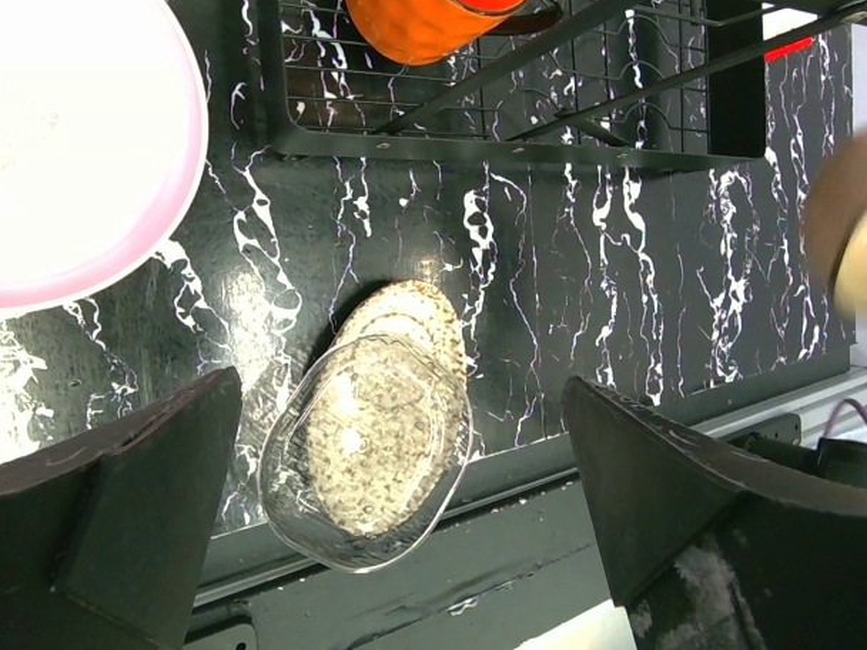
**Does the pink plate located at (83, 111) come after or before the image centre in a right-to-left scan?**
after

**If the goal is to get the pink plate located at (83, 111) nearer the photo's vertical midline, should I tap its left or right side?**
left

